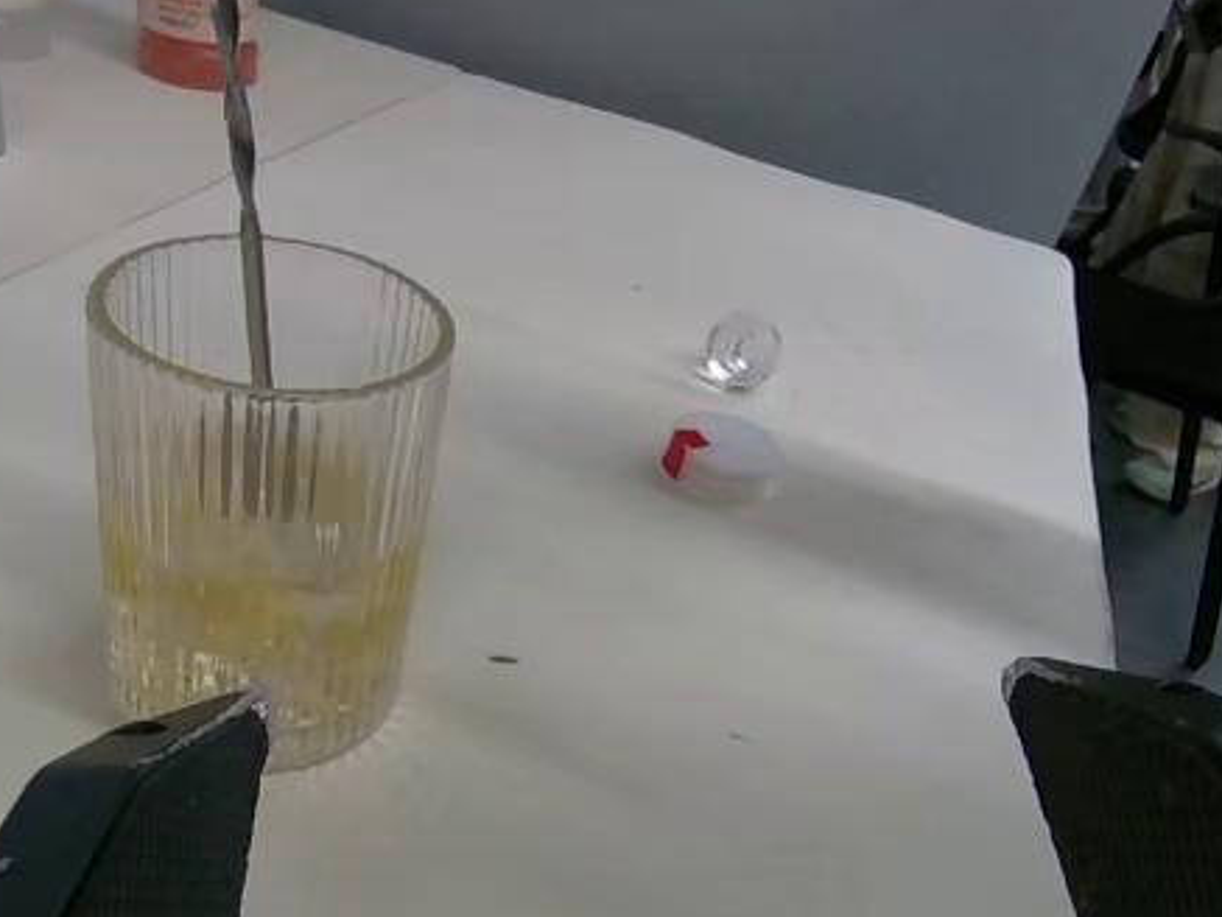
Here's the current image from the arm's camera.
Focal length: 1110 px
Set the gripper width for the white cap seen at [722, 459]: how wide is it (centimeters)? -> I'd estimate 3.9 cm.
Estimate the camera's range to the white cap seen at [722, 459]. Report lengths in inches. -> 14.7 in, roughly.
